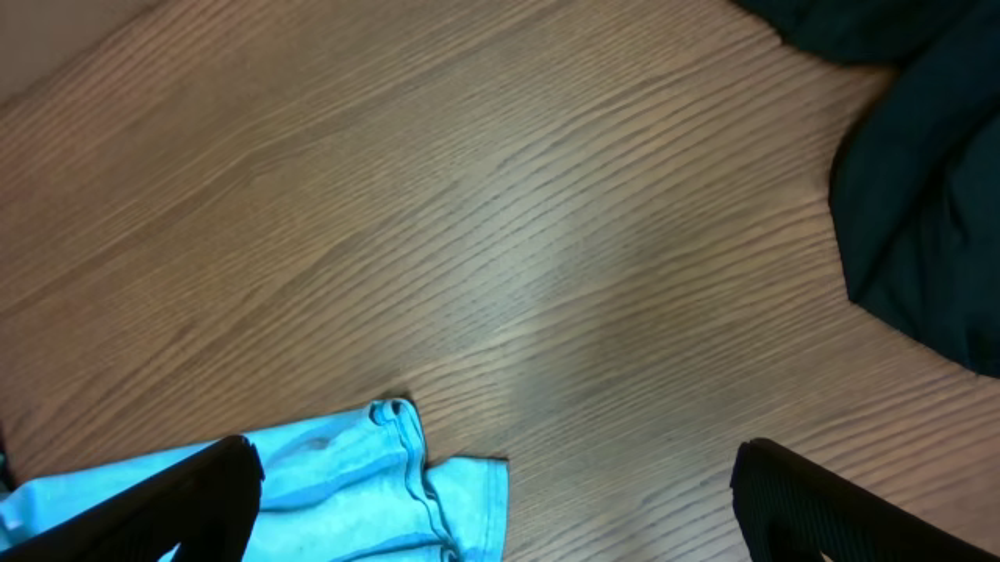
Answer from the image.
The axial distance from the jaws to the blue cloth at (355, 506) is 8.8 inches.
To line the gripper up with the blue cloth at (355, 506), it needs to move 4.5 inches to the left.
